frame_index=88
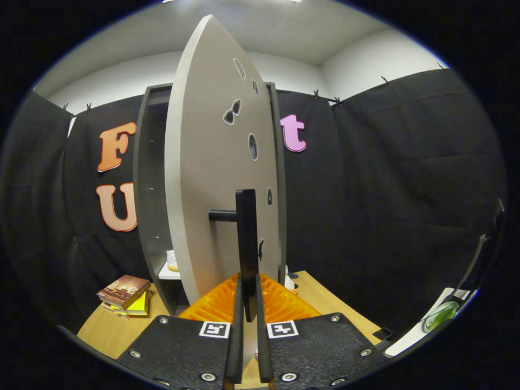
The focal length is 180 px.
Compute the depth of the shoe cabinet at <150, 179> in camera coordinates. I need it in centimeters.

40.6cm

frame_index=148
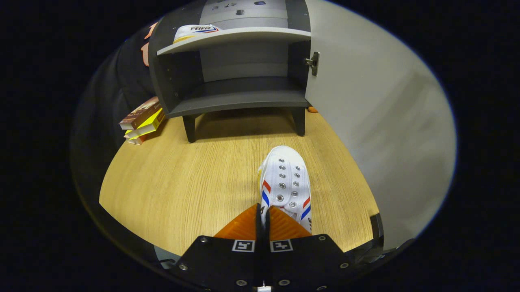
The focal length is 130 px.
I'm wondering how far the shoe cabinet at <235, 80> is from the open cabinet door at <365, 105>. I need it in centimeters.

40.4cm

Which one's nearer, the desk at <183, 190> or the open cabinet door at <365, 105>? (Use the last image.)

the open cabinet door

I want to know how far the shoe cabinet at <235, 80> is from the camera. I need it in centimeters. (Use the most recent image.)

38.4cm

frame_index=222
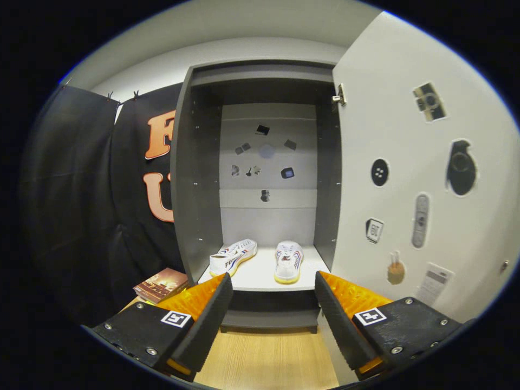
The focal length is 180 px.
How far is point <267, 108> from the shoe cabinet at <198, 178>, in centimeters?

39.6cm

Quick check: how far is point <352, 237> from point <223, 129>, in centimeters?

56.7cm

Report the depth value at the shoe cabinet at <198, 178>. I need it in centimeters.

42.0cm

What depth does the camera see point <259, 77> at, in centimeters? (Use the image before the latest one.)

40.9cm

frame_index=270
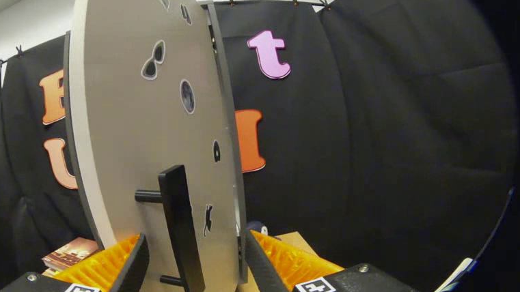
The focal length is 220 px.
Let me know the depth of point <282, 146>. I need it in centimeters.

102.8cm

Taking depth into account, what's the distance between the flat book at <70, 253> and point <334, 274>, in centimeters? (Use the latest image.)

86.6cm

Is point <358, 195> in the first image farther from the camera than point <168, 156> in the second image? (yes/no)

yes

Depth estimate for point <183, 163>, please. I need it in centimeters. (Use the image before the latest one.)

33.4cm

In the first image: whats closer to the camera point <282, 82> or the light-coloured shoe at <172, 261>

the light-coloured shoe at <172, 261>

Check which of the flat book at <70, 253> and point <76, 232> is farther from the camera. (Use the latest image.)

point <76, 232>

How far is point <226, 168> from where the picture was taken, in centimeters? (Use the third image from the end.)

26.5cm

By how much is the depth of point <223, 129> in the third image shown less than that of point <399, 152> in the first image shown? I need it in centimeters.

13.5cm

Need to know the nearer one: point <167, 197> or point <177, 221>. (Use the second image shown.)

point <177, 221>

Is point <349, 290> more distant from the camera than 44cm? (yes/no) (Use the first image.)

yes

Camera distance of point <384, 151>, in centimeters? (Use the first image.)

82.7cm

